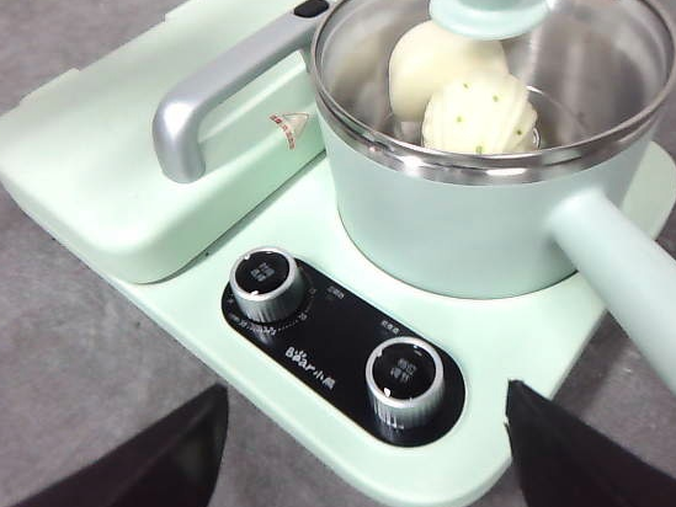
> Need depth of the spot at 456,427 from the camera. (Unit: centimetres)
23.1 centimetres
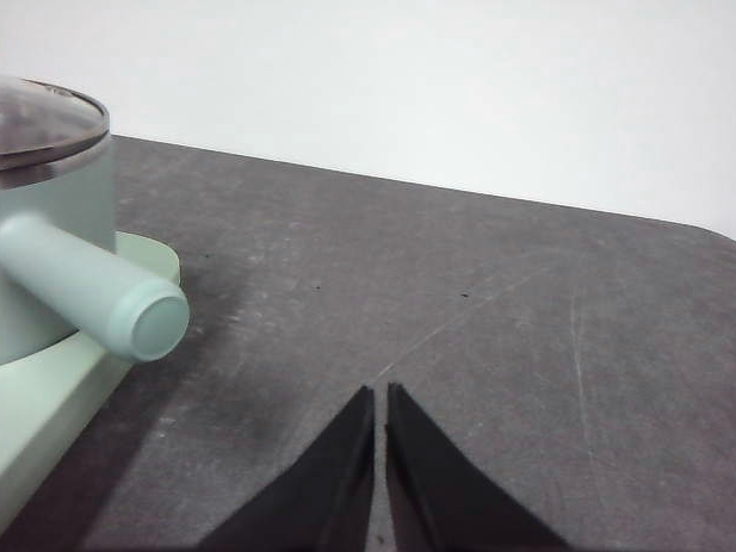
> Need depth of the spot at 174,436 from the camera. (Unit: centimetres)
28.8 centimetres
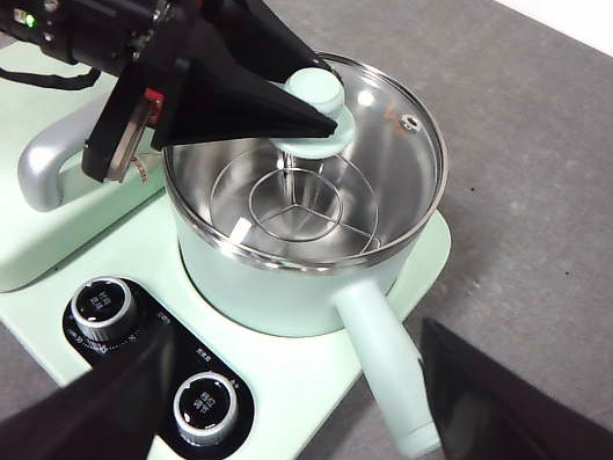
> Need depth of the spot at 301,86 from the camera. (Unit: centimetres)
25.6 centimetres
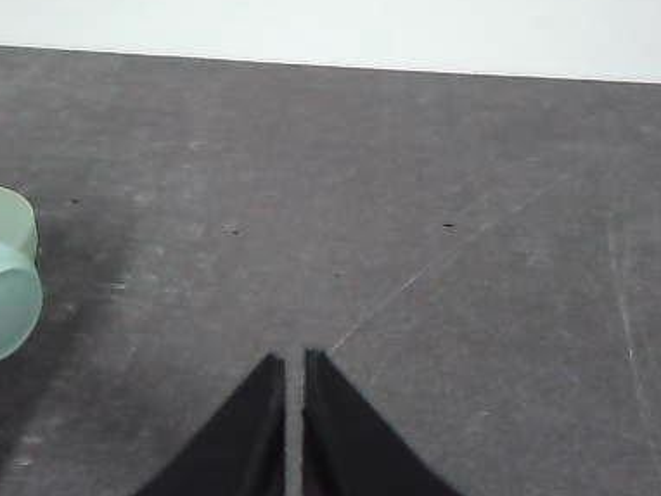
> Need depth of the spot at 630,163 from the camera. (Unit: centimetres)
57.3 centimetres
